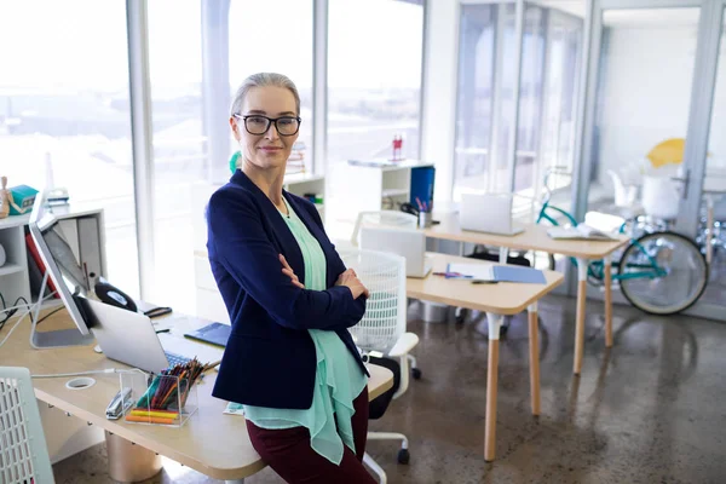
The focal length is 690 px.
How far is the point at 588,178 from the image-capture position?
5984mm

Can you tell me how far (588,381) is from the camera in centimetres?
425

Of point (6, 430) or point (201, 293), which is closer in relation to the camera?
point (6, 430)

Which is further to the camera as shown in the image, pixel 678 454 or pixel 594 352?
pixel 594 352

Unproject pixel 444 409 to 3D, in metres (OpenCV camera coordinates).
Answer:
(0.45, 0.93, 3.81)

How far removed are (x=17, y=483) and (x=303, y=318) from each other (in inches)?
29.1

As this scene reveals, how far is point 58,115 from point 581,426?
3304 millimetres

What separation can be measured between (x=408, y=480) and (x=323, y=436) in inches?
61.1

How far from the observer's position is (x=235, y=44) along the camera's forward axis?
4695 mm

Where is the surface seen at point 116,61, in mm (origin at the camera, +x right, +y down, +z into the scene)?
(-1428, -1049, 3994)

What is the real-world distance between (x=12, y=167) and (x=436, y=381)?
2.66 m

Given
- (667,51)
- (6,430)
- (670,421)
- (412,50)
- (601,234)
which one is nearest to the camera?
(6,430)

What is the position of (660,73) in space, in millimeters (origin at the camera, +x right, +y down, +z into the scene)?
(2402, -1365, 5566)

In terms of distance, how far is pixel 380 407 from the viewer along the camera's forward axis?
2.78m

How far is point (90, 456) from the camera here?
324 cm

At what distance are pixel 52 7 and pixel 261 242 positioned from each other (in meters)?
2.80

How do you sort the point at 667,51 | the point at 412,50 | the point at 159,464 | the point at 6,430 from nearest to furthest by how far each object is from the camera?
the point at 6,430 → the point at 159,464 → the point at 667,51 → the point at 412,50

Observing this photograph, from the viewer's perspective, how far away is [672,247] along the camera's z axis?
5.66 metres

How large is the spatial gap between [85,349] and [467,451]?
1.86 metres

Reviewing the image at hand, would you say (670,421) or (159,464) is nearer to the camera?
(159,464)

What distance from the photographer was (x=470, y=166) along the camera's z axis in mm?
6625

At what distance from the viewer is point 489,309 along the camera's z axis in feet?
10.3

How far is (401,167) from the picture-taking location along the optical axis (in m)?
5.52
